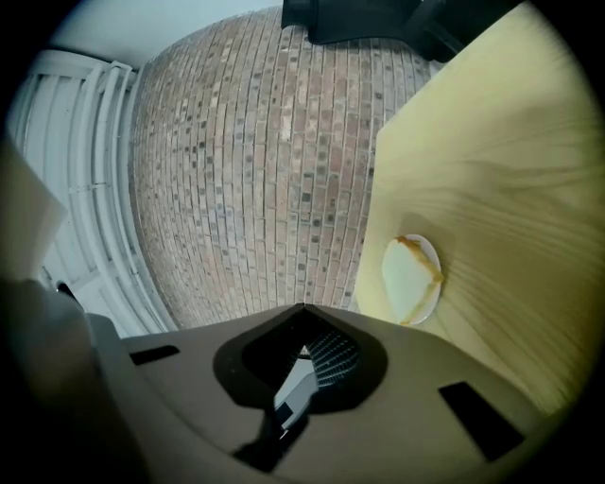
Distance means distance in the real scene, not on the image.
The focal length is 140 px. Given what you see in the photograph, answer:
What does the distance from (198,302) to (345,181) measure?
1.521 m

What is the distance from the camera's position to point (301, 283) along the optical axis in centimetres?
87.0

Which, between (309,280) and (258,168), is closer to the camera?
(258,168)

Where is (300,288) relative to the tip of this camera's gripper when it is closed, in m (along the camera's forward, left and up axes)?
(0.780, 0.016, -0.269)

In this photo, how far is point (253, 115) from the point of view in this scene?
1.860 ft

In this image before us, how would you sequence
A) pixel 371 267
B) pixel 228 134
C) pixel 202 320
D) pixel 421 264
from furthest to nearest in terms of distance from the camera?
pixel 202 320, pixel 228 134, pixel 371 267, pixel 421 264

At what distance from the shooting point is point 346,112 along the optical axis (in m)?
0.527

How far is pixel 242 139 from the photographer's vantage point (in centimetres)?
61.3

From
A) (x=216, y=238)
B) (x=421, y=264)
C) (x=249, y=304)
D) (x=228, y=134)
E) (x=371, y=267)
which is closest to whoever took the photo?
(x=421, y=264)

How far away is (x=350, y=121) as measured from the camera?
542 millimetres

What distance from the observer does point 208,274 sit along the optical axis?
942 mm

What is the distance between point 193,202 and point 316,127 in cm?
83.2

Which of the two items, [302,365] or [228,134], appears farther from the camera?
[302,365]

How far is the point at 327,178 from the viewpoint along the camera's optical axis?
0.647m

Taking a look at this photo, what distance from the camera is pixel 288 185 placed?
2.220 ft

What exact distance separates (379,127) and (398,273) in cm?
68.4

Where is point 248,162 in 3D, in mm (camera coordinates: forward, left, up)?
(653, 284, 391)

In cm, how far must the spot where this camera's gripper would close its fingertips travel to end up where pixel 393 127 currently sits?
47.4

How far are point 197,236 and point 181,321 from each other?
145.0 cm

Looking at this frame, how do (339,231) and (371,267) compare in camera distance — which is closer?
(371,267)

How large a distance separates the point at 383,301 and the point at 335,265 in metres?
0.473

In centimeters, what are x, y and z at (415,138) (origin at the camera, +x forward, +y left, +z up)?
(21.4, -23.1, 20.8)

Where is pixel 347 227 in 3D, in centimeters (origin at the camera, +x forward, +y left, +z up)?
(71.8, -22.5, 5.9)

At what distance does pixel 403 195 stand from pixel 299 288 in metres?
0.782

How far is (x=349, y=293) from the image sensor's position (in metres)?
0.865

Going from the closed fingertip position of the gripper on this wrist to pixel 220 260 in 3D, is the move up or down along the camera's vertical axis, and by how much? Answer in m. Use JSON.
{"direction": "down", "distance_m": 0.094}

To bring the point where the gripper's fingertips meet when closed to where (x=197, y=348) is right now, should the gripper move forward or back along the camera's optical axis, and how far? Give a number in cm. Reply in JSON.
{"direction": "back", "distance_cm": 6.2}
